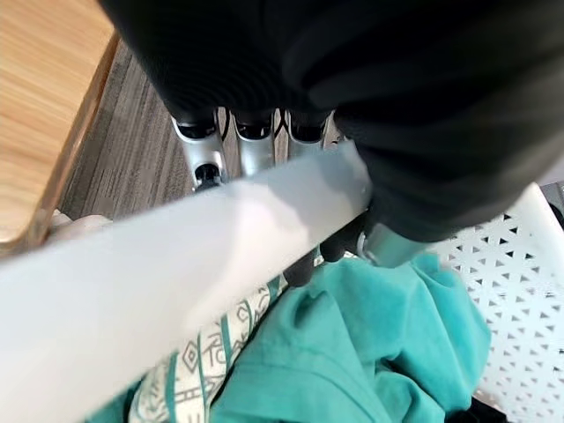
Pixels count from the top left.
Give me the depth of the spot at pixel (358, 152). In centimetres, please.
6.8 centimetres

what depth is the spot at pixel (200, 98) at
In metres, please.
0.073 metres

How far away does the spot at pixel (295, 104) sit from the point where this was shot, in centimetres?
7.4 centimetres

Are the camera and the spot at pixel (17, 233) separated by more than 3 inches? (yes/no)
yes

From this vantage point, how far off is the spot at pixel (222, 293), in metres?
0.068 metres

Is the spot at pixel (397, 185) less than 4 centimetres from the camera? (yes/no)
no

